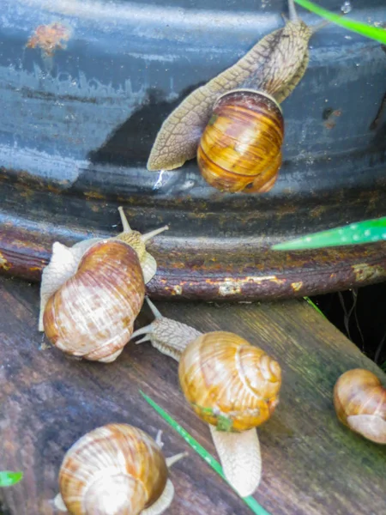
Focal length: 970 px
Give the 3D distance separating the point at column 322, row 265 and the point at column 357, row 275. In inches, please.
The actual distance between the point at column 322, row 265 and the point at column 357, row 275 is close to 0.6 inches.

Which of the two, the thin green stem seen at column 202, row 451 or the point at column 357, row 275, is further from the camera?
Between the thin green stem seen at column 202, row 451 and the point at column 357, row 275, the greater distance from the camera belongs to the point at column 357, row 275.

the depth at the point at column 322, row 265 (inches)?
The distance from the camera to the point at column 322, row 265 is 15.9 inches.

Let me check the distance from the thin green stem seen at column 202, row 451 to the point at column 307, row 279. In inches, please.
The vector from the thin green stem seen at column 202, row 451 to the point at column 307, row 279 has a length of 4.2 inches.

